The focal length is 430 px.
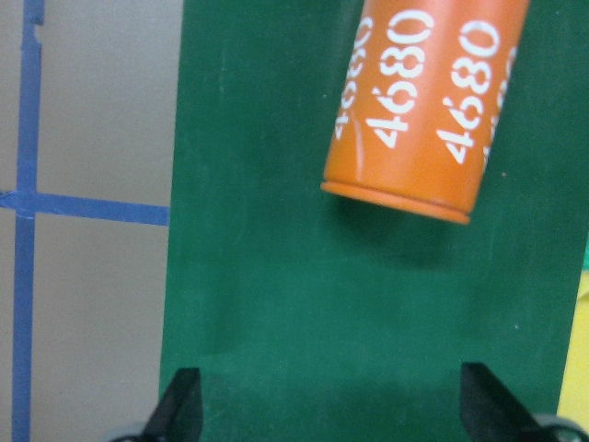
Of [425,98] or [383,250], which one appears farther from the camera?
[383,250]

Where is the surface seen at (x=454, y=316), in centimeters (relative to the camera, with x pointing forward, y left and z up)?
(15.7, -5.8, -3.5)

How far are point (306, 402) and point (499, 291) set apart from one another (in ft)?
0.270

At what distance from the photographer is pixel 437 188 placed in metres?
0.121

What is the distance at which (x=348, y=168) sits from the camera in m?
0.126

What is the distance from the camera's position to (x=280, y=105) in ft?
0.485

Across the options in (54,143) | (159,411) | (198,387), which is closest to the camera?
(159,411)

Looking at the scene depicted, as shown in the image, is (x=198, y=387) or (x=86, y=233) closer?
(x=198, y=387)

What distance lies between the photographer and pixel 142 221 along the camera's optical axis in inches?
8.69

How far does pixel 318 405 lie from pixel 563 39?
15.7 centimetres

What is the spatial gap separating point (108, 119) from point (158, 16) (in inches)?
2.22

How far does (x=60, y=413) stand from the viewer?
23.3 cm

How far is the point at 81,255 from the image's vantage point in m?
0.223

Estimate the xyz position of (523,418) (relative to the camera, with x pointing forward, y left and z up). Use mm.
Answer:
(111, -59, -51)

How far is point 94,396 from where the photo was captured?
232mm

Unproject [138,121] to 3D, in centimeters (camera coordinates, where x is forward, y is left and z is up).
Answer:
(21.5, 7.9, 5.0)

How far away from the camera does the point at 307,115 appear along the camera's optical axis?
148 millimetres

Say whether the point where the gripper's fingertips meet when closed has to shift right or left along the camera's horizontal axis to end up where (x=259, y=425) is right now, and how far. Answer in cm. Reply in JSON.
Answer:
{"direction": "left", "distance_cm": 2.5}

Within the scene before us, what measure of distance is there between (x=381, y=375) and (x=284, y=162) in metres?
0.086

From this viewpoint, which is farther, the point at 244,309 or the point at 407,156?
the point at 244,309

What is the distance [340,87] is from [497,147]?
0.059 meters

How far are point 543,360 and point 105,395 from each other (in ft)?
0.700

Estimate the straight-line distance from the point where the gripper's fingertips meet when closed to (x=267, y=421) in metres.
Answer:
0.029

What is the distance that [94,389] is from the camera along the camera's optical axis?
232mm

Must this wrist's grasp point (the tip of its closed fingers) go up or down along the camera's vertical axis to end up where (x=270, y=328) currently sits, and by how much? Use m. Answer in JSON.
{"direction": "up", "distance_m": 0.018}

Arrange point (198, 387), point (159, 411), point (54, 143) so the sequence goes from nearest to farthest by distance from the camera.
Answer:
point (159, 411), point (198, 387), point (54, 143)

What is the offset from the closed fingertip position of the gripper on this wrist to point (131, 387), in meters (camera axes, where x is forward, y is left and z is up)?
(0.071, 0.101, -0.032)
